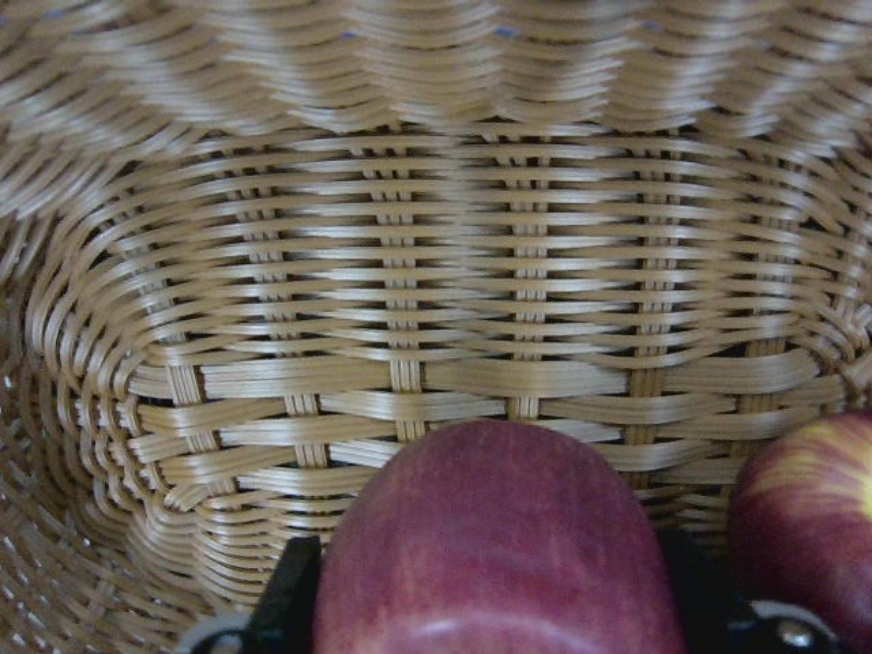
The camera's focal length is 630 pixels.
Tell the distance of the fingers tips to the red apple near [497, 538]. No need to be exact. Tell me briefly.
Close to 5cm.
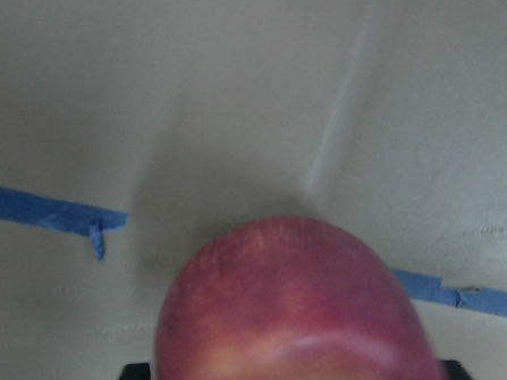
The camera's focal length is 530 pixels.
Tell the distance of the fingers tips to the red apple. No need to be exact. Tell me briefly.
Close to 5cm.
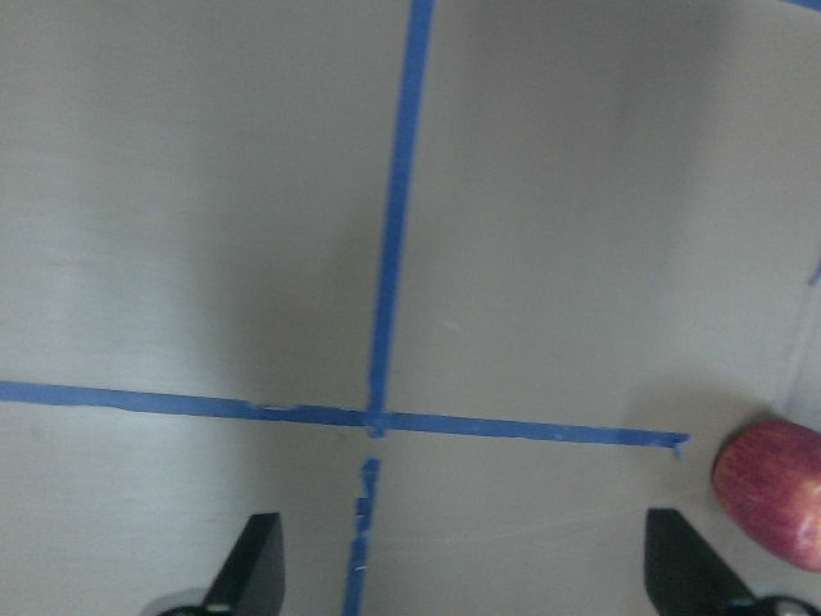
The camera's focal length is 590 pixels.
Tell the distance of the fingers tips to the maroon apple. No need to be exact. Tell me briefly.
Close to 24cm.
